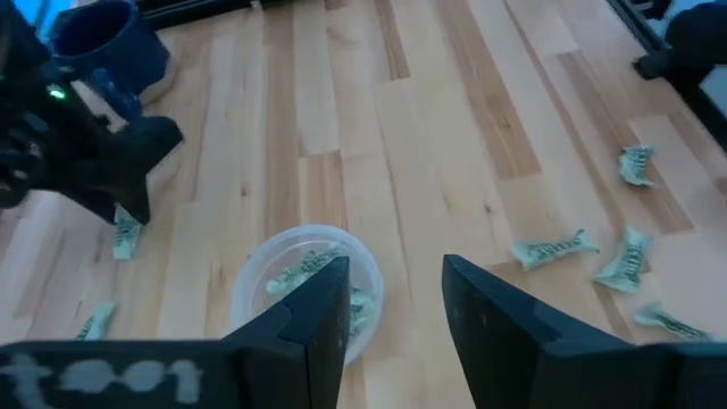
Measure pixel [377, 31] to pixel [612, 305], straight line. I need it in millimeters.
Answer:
~389 mm.
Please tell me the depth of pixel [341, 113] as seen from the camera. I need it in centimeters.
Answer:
~40.1 cm.
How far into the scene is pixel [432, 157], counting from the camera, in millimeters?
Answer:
~351 mm.
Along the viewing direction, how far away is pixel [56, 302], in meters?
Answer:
~0.345 m.
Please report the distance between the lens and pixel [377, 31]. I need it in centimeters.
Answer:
~46.0 cm.
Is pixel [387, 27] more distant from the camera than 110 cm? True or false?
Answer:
False.
